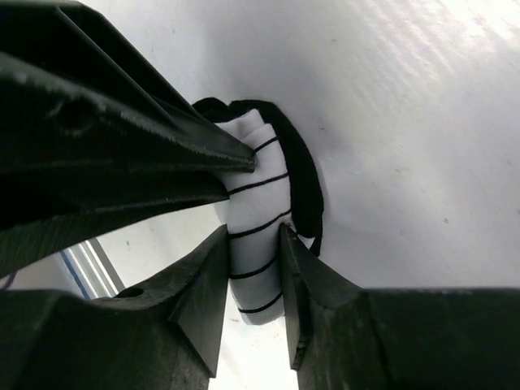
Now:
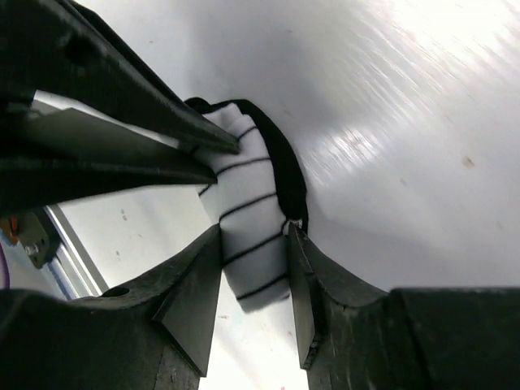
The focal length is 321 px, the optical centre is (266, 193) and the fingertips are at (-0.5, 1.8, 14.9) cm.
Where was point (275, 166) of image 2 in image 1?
[292, 181]
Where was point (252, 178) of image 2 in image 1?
[265, 199]
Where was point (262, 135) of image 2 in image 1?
[282, 147]
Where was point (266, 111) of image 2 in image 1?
[291, 118]
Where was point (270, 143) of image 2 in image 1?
[290, 155]
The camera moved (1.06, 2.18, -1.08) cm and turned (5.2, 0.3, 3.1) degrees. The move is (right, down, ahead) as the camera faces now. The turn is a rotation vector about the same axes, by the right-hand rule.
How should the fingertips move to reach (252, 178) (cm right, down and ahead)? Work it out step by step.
Same point in image 1: (265, 199)
Lens distortion: small
Without the rotation = (265, 199) rotated by (-5.2, -0.3, -3.1) degrees = (264, 228)
Shift in y = 228 − 178 = 50 px
Pixels from centre = 228 − 193 = 35 px
Depth = (focal length × move down − pixels from centre × move ahead) / shift = (321 × 2.18 − 35 × (-1.08)) / 50 = (699.78 − (-37.8)) / 50 = 737.58 / 50 = 14.8 cm
Right of the camera = (x − centre x) × depth / focal length = (252 − 266) × 14.8 / 321 = -0.6 cm
Down from the camera = (y − centre y) × depth / focal length = (178 − 193) × 14.8 / 321 = -0.7 cm
From the fingertips = (right, down, depth) − fingertips = (-0.6, -0.7, 14.8) − (-0.5, 1.8, 14.9) = (-0.1, -2.5, -0.1) cm
Between the fingers? no
